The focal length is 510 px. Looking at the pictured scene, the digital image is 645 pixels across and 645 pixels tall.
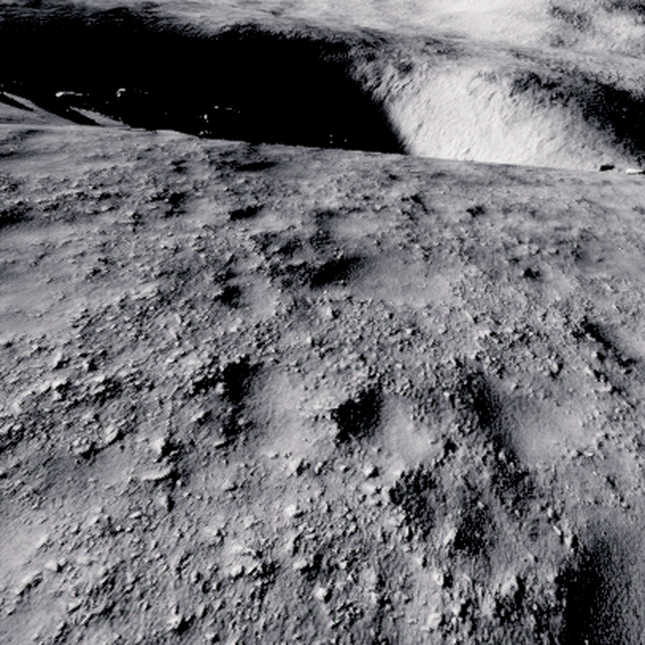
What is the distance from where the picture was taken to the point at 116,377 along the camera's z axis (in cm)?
415

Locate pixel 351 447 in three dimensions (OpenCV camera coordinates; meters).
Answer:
(0.22, 0.92, 3.87)

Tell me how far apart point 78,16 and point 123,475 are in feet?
316

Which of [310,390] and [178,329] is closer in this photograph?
[310,390]

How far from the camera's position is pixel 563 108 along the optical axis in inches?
2865

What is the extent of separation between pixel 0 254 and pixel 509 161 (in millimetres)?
72323

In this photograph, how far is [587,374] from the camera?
507 cm

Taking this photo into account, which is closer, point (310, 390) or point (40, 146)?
point (310, 390)

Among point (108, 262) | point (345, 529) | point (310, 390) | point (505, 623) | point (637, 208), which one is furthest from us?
point (637, 208)

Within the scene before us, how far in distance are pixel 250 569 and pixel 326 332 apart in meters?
2.49

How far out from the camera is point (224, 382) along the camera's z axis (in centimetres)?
427

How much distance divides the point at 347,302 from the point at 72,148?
20.3 ft

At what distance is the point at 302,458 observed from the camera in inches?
147

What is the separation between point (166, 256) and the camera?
5.91 meters

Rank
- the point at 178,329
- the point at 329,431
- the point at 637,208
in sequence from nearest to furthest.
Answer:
1. the point at 329,431
2. the point at 178,329
3. the point at 637,208

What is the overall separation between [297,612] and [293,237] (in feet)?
15.8

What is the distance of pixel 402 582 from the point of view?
10.1ft

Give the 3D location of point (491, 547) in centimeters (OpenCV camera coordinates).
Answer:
(109, 143, 333)

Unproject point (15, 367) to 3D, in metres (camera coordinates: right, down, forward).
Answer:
(-2.43, 0.34, 4.08)

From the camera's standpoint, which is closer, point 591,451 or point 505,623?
point 505,623

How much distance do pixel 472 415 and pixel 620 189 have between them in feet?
34.2

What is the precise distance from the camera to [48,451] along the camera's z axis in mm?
3478

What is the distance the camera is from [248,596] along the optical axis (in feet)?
9.45
